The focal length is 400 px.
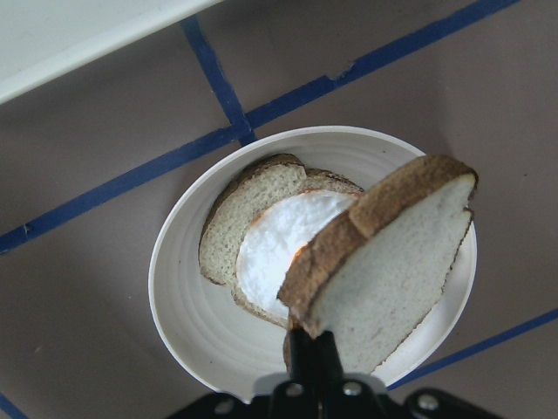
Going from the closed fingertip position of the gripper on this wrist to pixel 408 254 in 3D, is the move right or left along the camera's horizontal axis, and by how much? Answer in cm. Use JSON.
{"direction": "right", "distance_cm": 4.0}

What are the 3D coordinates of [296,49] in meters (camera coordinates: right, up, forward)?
(0.007, 0.083, 0.213)

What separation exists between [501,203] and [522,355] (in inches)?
5.79

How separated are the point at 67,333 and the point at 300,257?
20.1cm

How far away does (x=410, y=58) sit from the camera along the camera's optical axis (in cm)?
22.2

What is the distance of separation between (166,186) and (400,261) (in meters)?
0.139

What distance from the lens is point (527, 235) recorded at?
0.920ft

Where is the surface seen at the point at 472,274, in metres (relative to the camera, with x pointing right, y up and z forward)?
(0.119, -0.043, 0.254)

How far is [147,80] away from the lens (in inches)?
8.27

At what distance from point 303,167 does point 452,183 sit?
85 mm

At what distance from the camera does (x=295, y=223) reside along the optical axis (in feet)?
0.743

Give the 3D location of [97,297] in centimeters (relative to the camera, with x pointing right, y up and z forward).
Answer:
(-11.9, -5.8, 25.7)

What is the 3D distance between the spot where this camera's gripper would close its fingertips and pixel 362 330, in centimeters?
2.7

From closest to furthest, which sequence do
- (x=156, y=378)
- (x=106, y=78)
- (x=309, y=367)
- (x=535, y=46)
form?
(x=309, y=367) → (x=106, y=78) → (x=535, y=46) → (x=156, y=378)

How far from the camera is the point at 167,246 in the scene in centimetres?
22.6

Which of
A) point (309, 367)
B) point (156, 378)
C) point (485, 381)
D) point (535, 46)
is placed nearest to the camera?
point (309, 367)

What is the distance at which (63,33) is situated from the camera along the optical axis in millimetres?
195

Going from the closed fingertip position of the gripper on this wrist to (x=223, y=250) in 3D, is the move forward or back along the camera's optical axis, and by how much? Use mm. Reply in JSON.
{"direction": "forward", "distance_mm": 76}

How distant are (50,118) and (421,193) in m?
0.189

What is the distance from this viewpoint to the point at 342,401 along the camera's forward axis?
0.108m

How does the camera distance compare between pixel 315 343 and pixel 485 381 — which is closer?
pixel 315 343

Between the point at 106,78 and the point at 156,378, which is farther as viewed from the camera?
the point at 156,378

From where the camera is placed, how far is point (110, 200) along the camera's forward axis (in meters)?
0.233

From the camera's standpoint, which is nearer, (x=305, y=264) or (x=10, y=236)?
(x=305, y=264)

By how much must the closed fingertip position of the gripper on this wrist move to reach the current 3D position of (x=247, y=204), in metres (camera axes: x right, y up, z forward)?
(-0.031, 0.061, 0.065)

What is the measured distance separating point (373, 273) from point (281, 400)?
6.3 centimetres

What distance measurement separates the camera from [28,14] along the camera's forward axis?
190 mm
